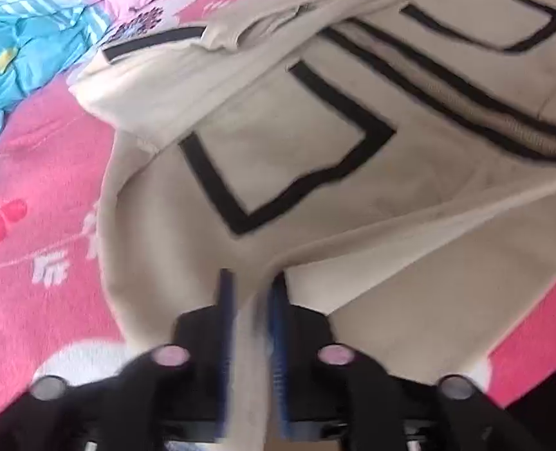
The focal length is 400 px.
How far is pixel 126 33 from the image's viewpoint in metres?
0.547

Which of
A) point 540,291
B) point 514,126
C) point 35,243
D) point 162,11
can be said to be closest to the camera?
point 540,291

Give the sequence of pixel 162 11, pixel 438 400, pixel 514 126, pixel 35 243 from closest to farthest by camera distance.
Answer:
pixel 438 400 < pixel 514 126 < pixel 35 243 < pixel 162 11

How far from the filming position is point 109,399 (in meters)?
0.067

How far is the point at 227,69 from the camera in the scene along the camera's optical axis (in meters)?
0.314

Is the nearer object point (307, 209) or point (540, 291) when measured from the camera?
point (540, 291)

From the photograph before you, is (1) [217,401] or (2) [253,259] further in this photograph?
(2) [253,259]

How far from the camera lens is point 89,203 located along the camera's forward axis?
29.5 centimetres

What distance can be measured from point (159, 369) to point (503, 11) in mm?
359

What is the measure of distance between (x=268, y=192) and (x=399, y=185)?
77 millimetres

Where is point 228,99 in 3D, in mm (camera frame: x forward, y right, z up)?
(298, -39, 98)

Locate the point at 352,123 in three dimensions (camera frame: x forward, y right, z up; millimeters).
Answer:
(244, 49, 65)

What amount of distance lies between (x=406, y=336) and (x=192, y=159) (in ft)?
0.605

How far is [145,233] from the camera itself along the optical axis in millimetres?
234

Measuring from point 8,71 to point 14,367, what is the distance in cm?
52.3

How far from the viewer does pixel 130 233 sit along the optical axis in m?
0.234

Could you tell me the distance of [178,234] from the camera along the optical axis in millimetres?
230

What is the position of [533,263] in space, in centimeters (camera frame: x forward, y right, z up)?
(16.7, 12.7, -2.2)

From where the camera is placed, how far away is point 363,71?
268 millimetres

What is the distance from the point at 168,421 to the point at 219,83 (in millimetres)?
286

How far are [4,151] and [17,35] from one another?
0.726 feet

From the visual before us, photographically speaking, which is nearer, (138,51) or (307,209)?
(307,209)

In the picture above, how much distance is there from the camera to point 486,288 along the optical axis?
0.169 meters
